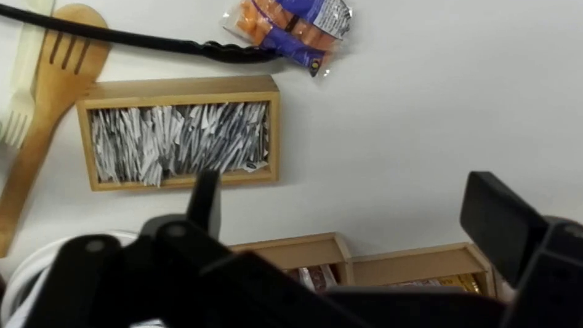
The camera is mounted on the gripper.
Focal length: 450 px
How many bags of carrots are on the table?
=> There is one bag of carrots.
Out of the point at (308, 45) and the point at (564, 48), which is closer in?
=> The point at (308, 45).
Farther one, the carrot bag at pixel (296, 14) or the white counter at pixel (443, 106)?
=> The white counter.
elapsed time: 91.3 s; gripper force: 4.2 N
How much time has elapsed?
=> 91.3 s
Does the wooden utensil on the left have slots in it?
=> Yes, it does.
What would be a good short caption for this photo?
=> Robot gripper above a table of kitchen items
